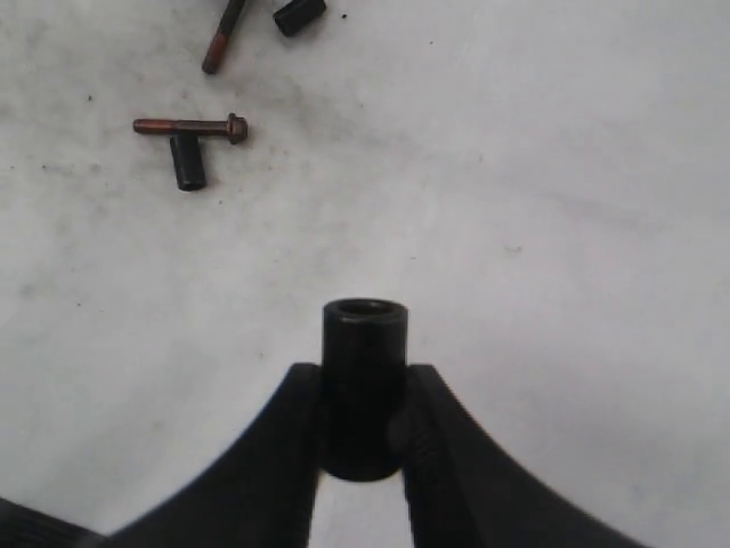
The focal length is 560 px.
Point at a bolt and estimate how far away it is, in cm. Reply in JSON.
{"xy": [234, 128], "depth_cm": 36.4}
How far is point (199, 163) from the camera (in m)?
0.363
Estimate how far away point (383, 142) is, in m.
0.382
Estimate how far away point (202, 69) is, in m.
0.381
